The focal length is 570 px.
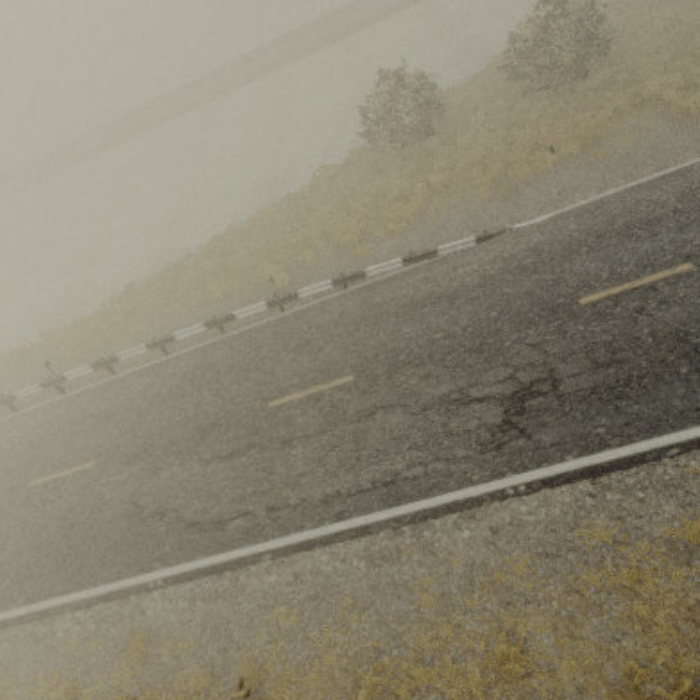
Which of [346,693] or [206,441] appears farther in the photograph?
[206,441]

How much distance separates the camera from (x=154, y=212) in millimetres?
28616

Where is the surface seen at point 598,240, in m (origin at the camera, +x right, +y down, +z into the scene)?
(5.75, -2.65, 14.33)

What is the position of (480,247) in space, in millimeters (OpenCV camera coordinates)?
(3393, -2791, 15805)

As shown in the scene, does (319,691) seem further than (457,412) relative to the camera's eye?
No

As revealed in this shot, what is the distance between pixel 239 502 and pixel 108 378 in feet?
26.1

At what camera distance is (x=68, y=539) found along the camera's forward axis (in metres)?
13.3

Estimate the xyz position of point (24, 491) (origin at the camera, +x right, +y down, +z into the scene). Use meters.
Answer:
(-9.04, 3.90, 15.06)

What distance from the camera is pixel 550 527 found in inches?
405

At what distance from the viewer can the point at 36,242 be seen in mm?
33108

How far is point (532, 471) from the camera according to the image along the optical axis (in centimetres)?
1089

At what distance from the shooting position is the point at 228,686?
10.1 meters

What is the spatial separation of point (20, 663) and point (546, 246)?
50.0ft

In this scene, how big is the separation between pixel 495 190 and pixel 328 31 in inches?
1067

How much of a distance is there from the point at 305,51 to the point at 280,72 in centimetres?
222

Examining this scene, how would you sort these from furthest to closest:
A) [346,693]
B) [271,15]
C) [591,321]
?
[271,15]
[591,321]
[346,693]

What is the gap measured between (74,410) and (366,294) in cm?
971

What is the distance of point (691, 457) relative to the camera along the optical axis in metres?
10.3

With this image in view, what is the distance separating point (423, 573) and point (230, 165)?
24.4 meters

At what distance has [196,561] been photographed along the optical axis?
11.8 meters

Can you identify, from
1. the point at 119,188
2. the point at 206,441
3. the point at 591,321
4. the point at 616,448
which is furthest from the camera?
the point at 119,188

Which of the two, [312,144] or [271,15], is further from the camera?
[271,15]
